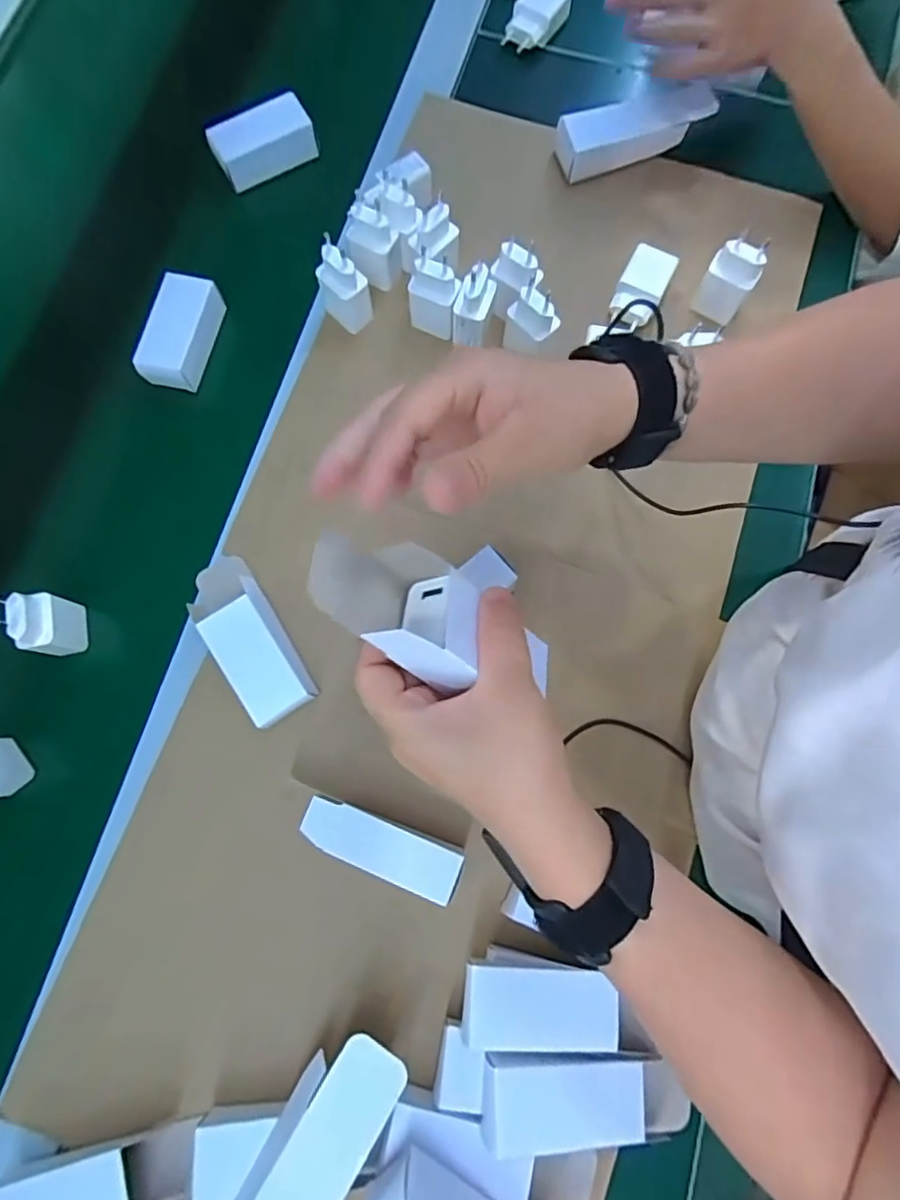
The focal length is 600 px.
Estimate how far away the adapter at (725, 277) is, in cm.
49.6
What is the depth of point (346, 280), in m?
0.482
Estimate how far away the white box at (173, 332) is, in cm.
51.8
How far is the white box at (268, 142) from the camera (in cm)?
56.2
